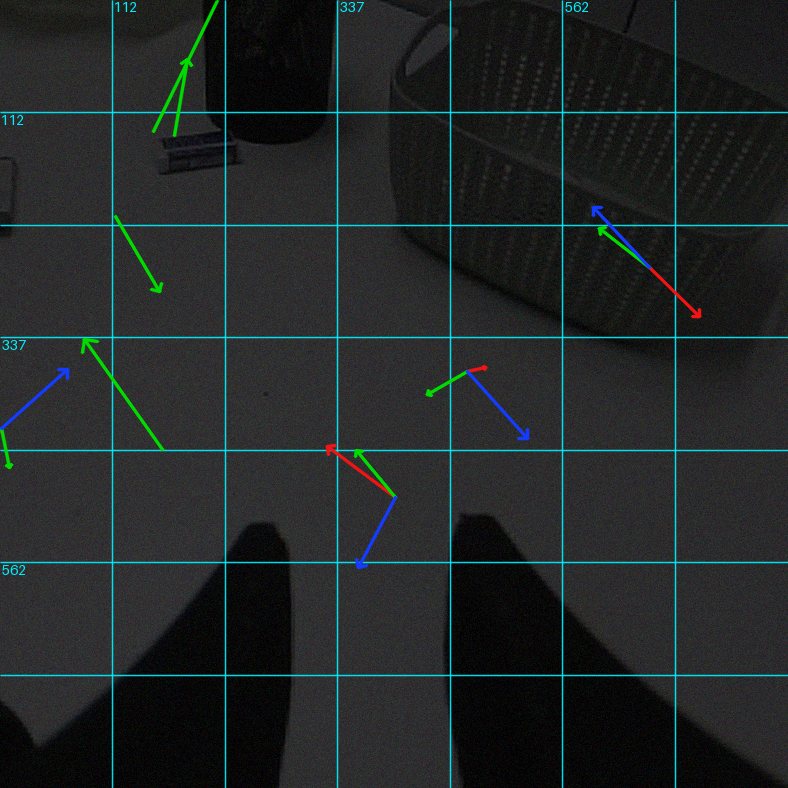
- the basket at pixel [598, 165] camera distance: 58.9 cm
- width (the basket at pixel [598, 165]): 19.1 cm
